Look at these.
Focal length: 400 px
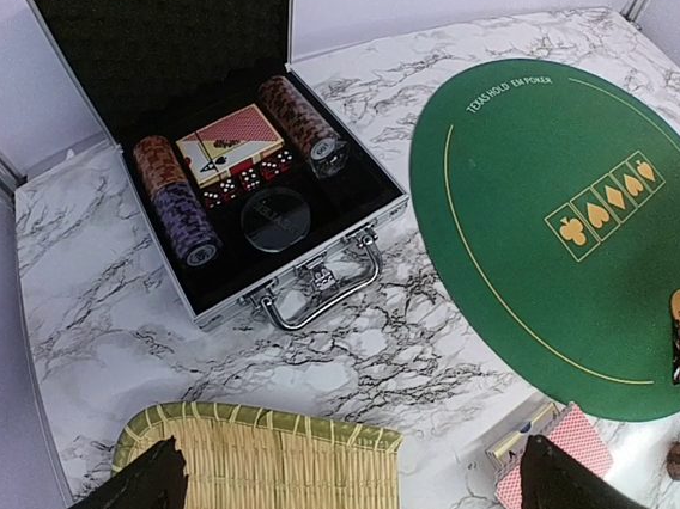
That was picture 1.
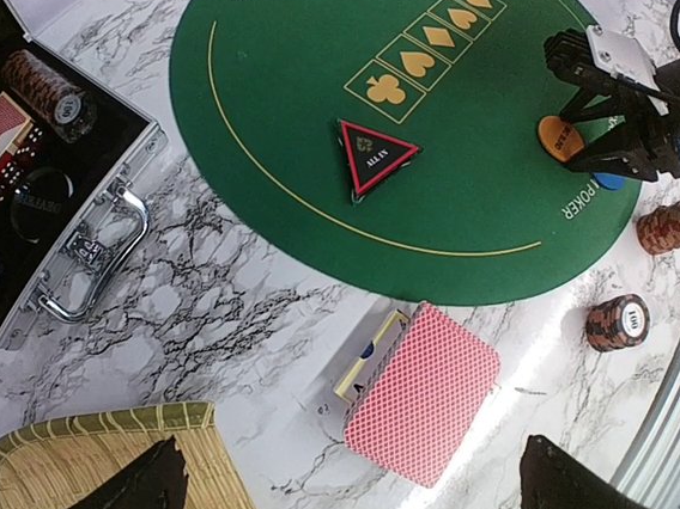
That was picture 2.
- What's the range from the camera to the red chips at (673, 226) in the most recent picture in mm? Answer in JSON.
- {"result_mm": 260}
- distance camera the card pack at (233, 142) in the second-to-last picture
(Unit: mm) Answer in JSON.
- {"result_mm": 366}
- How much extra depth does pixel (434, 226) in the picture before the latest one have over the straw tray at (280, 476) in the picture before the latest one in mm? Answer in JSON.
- {"result_mm": 103}
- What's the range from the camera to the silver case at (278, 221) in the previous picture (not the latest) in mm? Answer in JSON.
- {"result_mm": 347}
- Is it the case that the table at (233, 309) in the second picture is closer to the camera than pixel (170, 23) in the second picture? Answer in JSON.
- {"result": true}
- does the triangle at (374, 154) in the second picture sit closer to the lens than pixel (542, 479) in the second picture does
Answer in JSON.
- {"result": false}
